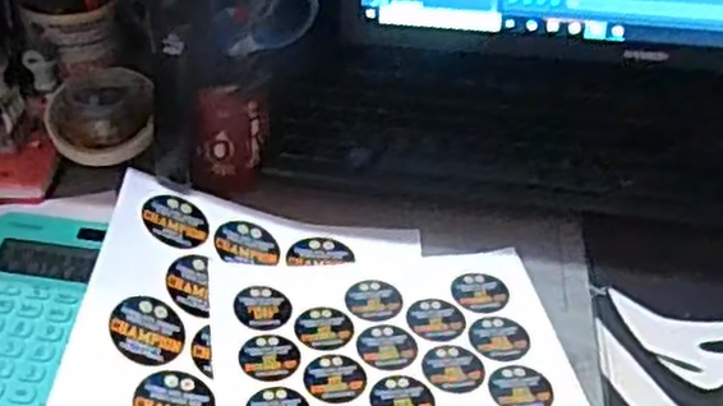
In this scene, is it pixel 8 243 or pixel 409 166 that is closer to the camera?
pixel 8 243

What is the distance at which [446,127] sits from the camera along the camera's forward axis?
0.65 meters

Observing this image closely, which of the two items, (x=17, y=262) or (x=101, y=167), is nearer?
(x=17, y=262)

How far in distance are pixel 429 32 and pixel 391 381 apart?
0.28 metres

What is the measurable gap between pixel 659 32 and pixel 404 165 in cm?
20.0

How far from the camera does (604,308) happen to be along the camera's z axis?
22.60 inches

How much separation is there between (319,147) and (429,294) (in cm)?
14.1

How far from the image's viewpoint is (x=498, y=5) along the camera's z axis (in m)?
0.64

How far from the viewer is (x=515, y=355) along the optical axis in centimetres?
53.9

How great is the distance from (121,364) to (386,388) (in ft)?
0.50

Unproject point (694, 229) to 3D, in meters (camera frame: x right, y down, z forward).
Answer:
(0.235, 0.019, 0.644)

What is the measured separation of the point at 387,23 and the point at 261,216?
6.76 inches

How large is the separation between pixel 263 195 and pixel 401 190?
0.330ft

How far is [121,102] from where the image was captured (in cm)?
64.2

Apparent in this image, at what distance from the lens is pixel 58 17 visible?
26.10 inches

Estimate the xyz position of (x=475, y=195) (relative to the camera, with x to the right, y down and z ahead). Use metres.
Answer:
(0.081, -0.005, 0.641)

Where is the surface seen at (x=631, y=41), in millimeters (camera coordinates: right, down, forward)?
(190, -114, 642)

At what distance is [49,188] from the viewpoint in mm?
639

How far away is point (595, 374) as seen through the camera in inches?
20.82

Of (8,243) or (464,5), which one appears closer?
(8,243)

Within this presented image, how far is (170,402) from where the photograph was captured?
488 mm
